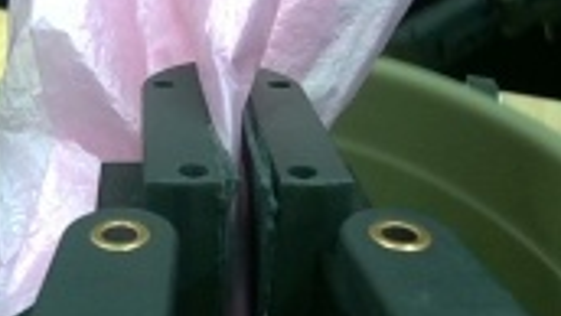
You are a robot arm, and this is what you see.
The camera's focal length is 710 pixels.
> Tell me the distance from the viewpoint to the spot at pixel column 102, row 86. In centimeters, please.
12.3 centimeters.
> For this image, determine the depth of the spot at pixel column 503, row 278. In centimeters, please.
22.3 centimeters.
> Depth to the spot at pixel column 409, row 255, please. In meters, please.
0.073 meters.
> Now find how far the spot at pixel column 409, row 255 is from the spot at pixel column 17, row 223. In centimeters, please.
8.5 centimeters.
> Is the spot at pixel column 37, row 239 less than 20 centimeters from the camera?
Yes.
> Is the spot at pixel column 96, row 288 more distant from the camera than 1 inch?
Yes.
